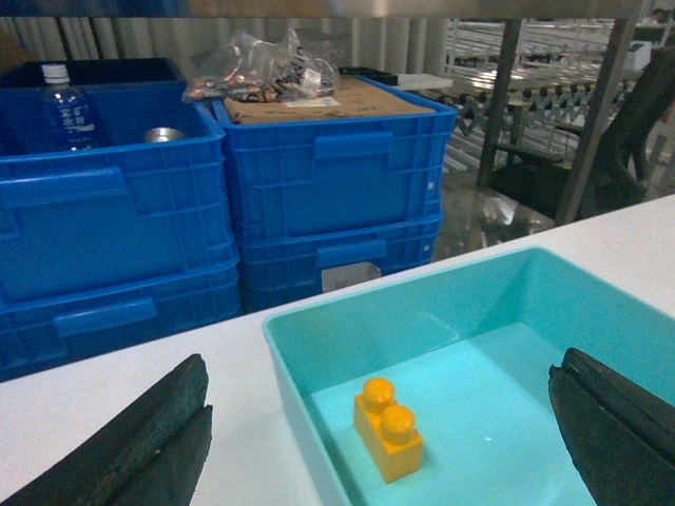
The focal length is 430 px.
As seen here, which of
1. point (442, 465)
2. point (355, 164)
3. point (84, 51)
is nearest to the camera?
point (442, 465)

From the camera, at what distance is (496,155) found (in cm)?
164.3

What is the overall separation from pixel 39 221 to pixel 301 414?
0.35 metres

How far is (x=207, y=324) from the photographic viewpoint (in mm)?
564

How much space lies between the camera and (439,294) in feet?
1.40

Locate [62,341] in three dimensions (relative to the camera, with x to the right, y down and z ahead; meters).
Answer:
(-0.332, 0.090, 0.494)

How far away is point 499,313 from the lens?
0.48 m

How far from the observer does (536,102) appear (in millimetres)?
1926

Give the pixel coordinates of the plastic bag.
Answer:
[265, 69]

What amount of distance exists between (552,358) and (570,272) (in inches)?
3.72

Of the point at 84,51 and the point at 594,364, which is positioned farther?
the point at 84,51

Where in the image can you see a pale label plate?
(350, 276)

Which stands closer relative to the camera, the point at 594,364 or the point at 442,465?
the point at 594,364

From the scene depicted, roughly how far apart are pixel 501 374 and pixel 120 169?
1.440ft

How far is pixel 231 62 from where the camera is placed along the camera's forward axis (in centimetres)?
67.6

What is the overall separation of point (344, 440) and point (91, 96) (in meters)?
0.72

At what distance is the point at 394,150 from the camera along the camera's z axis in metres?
0.58

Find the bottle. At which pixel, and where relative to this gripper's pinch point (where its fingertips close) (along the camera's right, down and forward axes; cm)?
(69, 111), offset (-44.1, -26.1, 55.8)

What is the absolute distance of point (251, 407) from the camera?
0.40 meters

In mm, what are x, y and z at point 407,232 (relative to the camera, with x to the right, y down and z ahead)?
(92, -48, 655)
